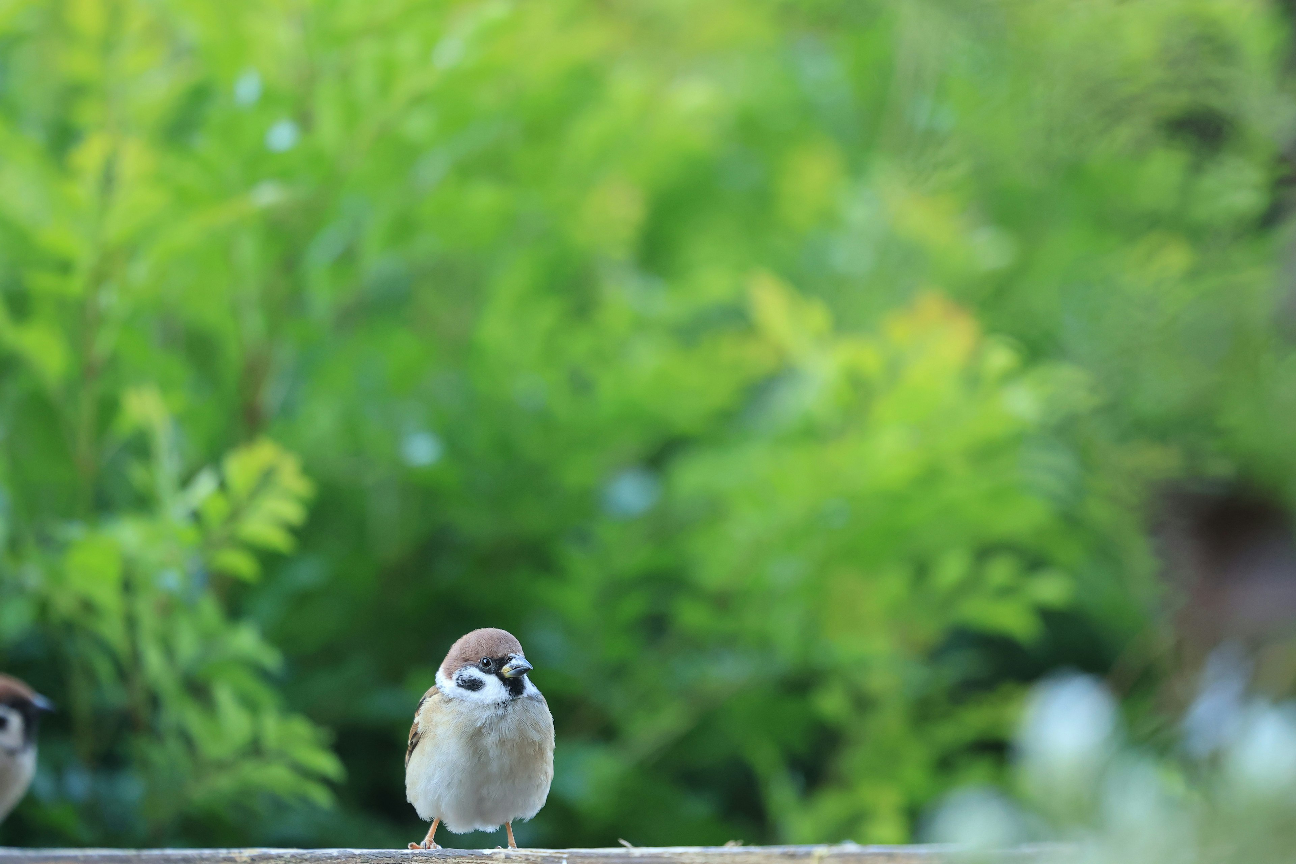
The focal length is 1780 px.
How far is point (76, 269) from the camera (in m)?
0.978
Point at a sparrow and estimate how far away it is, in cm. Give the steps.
Pixel: (478, 741)
Edges: (465, 832), (496, 630)
Span in pixels = √((496 − 465)² + (832 − 630)²) = 204 px
Physical span ≈ 9.0 cm
Distance from the camera = focal length × physical span / span in pixels = 1780 × 9.0 / 204 = 78.5 cm
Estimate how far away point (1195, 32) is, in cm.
101.9
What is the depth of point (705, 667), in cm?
111.7
